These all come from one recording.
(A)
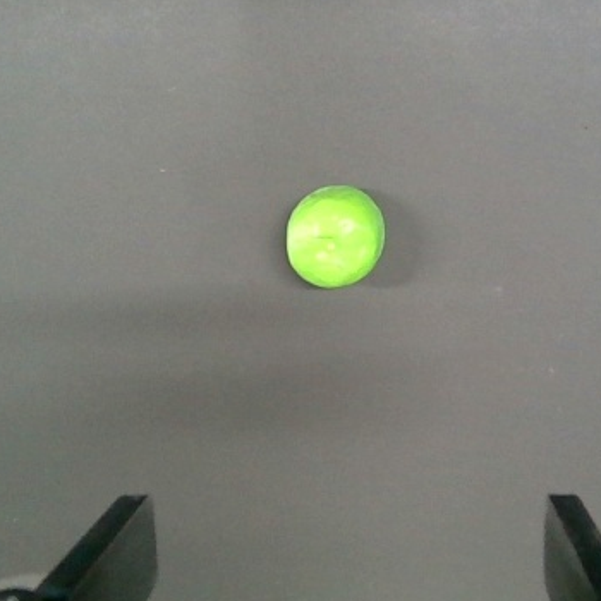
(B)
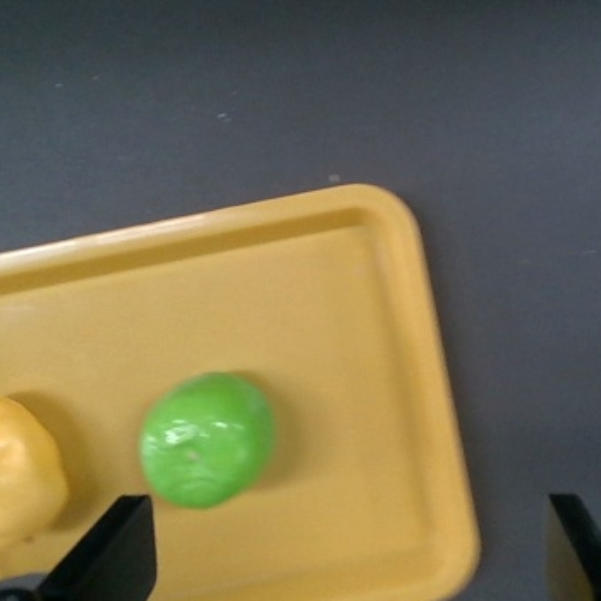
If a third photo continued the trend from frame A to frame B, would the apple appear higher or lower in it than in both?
Lower
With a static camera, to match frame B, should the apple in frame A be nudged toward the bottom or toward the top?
Toward the bottom
